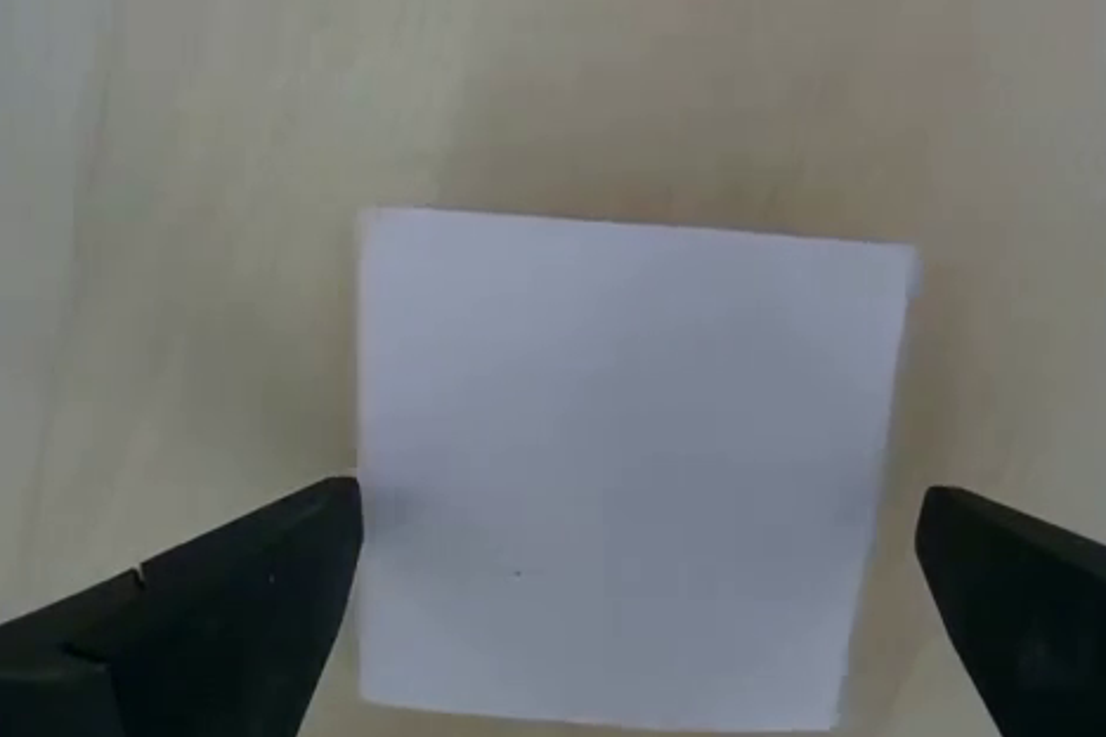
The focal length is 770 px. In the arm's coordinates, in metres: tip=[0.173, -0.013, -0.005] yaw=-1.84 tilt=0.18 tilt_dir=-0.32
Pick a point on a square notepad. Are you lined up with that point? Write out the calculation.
Square notepad: at (629, 374)
Spot straight below the gripper: (635, 497)
Error right in the picture ≈ -0.001 m
Error up in the picture ≈ 0.019 m
Picture right, in the arm's axes = (cos(yaw), sin(yaw)) = (cos(-1.84), sin(-1.84)) = (-0.266, -0.964)
Picture up, in the arm's axes = (-sin(yaw), cos(yaw)) = (0.964, -0.266)
Move = error right × picture right + error up × picture up = -0.001 × (-0.266, -0.964) + 0.019 × (0.964, -0.266) = (0.019, -0.004) m
Target = tip + move = (0.173, -0.013) + (0.019, -0.004) = (0.192, -0.017) m
Distance to move = √(0.019² + (-0.004)²) = 0.019 m
Lined up (within 0.02 m)? 0.019 < 0.02, so yes
